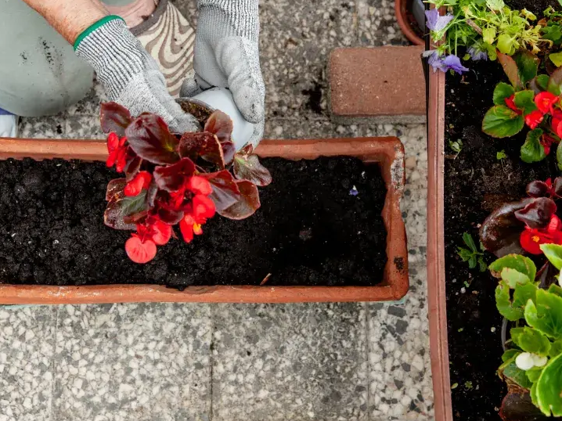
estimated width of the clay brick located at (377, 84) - 9.2 cm.
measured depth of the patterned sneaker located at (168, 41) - 109.3 cm.
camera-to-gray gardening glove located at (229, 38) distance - 87.6 cm.
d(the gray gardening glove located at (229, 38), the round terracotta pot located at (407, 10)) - 33.6 cm.
